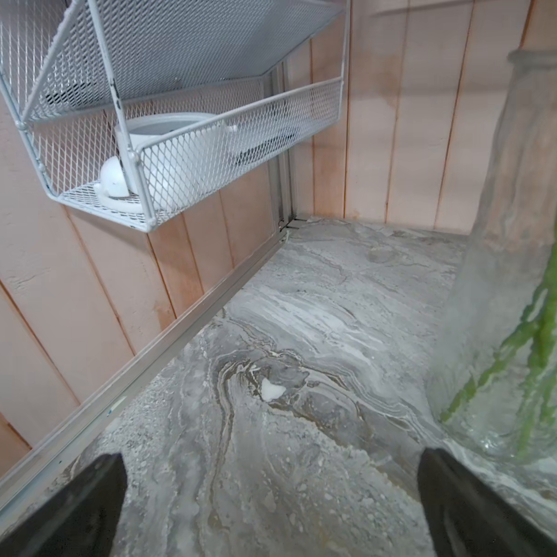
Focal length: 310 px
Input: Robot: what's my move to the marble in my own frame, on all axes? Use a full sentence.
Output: Reaching the marble means the fingers travel 1.0 cm right, 10.4 cm down and 6.5 cm forward.
